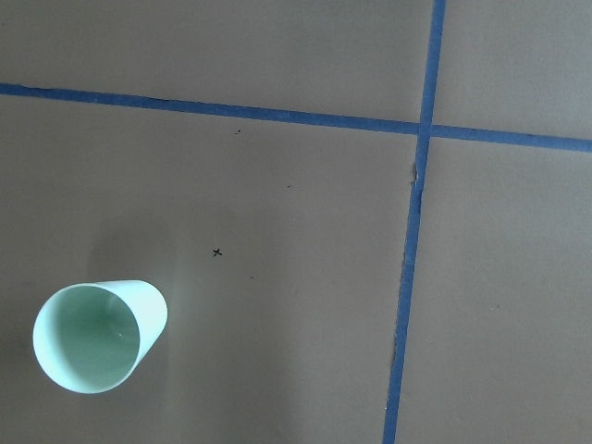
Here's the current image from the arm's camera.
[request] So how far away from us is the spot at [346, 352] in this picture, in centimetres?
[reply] Estimated at 36.9 cm.
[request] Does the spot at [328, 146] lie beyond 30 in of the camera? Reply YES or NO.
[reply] NO
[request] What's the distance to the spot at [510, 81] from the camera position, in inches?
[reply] Its depth is about 14.2 in.
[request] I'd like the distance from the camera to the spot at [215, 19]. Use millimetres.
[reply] Roughly 370 mm.
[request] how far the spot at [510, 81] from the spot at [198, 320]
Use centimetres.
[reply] Looks like 33.5 cm.
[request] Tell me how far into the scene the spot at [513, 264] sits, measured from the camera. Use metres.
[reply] Looks like 0.362 m.
